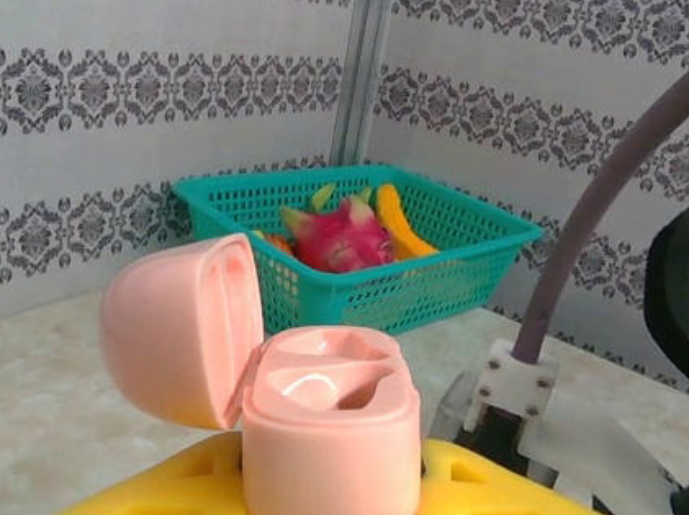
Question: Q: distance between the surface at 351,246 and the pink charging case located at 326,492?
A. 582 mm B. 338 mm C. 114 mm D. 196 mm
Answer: A

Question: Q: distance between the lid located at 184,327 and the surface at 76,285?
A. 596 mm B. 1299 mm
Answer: A

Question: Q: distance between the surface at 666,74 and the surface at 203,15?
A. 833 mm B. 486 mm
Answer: B

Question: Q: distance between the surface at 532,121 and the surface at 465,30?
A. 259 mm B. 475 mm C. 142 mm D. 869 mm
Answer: C

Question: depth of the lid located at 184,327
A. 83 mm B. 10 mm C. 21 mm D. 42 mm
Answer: A

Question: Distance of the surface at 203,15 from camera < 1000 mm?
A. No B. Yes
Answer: B

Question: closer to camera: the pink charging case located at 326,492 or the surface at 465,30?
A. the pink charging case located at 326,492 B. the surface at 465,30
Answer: A

